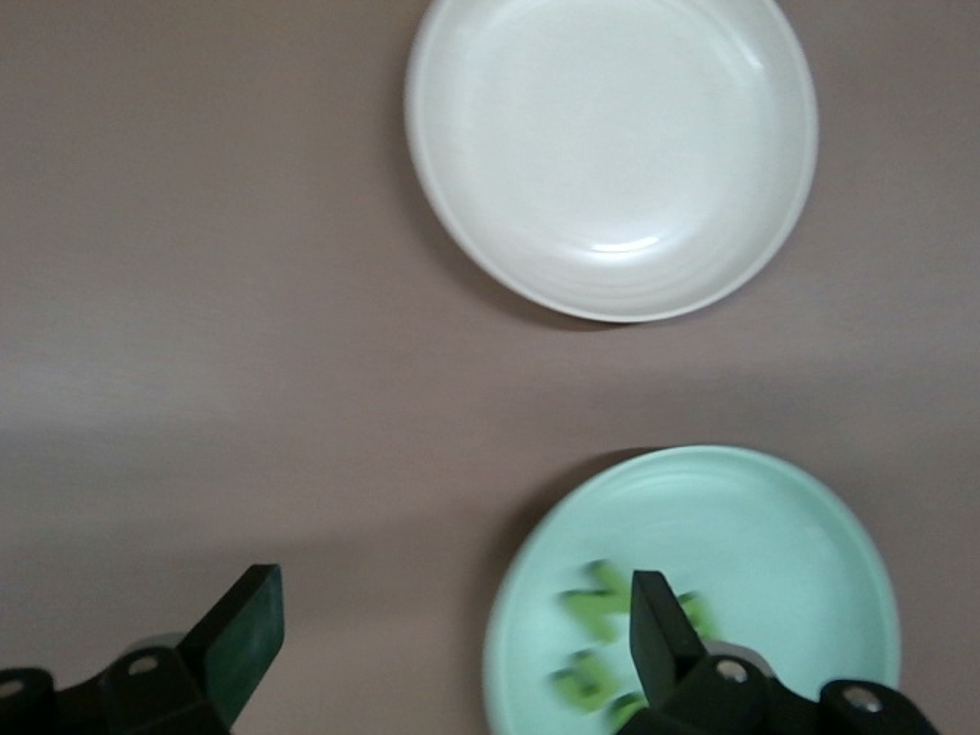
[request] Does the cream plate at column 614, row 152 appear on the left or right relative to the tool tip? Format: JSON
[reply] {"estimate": "right"}
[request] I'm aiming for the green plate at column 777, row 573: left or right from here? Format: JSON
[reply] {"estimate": "right"}
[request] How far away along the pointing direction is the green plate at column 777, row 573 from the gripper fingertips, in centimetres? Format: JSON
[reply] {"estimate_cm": 13.0}
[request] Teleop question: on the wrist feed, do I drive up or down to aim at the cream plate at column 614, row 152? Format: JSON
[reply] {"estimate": "up"}
